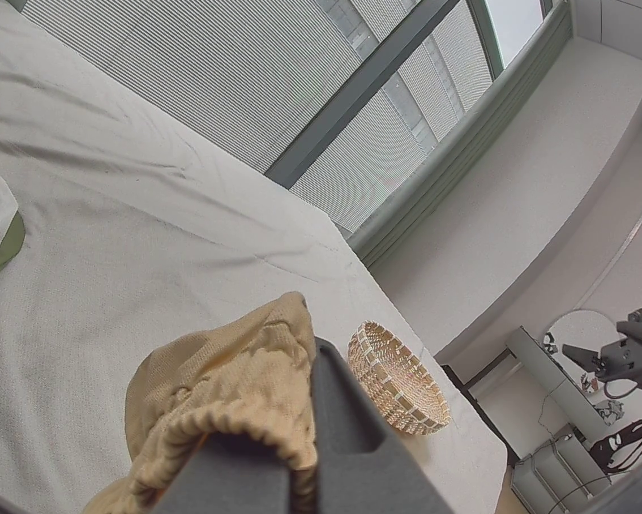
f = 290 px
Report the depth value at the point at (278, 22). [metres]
0.953 m.
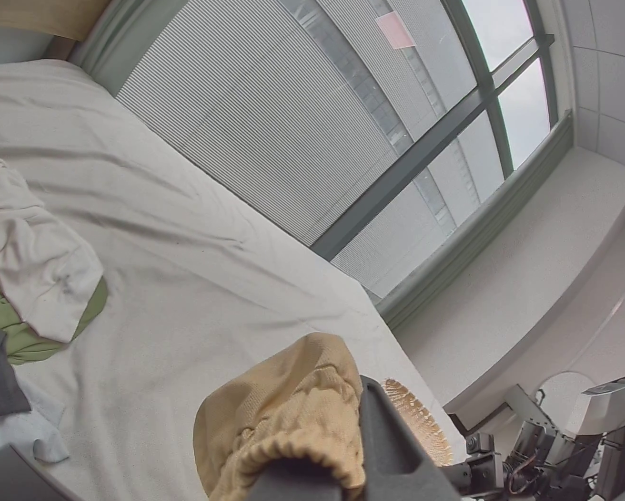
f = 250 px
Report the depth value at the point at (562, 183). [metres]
1.532 m.
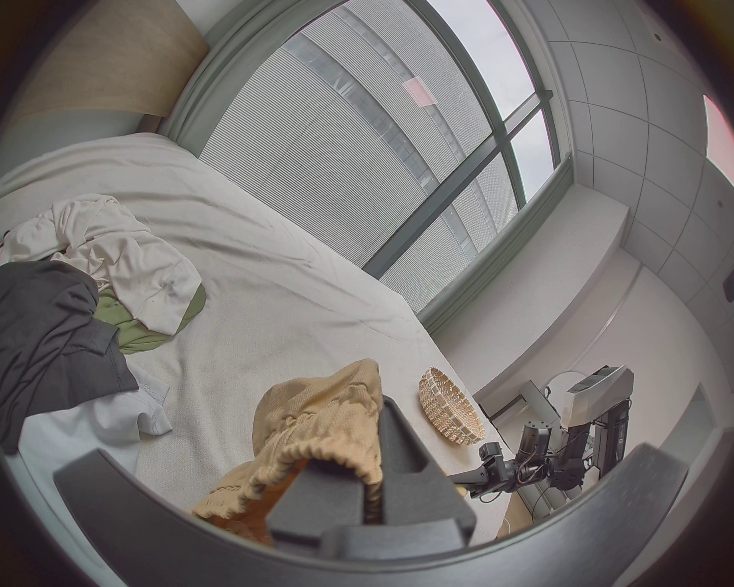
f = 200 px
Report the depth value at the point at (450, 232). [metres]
1.504 m.
